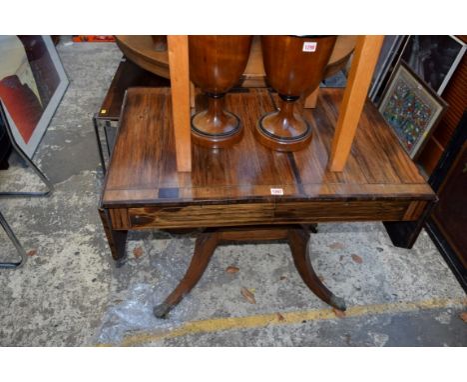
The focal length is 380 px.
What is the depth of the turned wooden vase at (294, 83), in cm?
113.1
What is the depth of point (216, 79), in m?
1.131
